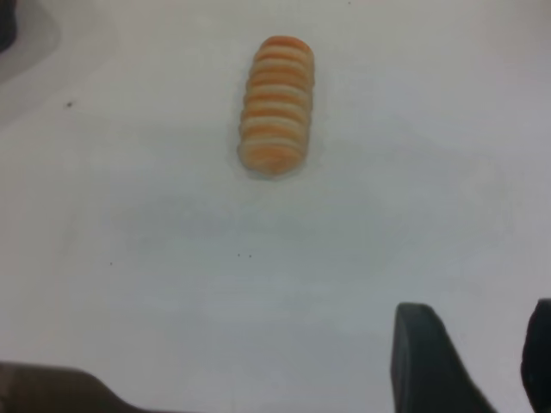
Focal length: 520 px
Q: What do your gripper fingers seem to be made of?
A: They seem to be made of black plastic or rubber.
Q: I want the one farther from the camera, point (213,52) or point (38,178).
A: In terms of distance to the camera, between point (213,52) and point (38,178) the larger belongs to point (213,52).
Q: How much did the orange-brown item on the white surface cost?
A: I can't tell from the photo.
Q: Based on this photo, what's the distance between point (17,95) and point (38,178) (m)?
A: The direct distance between point (17,95) and point (38,178) works out to 0.096 m.
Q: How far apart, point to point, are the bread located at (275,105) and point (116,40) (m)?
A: Going straight from the bread located at (275,105) to point (116,40) covers 0.197 m.
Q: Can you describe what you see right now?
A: A ridged, orange-brown object that looks like a piece of bread lies on a white surface, with dark gripper fingers at the lower right and other dark objects partly visible at the left edges.
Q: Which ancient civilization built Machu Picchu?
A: Machu Picchu was built by the Inca.
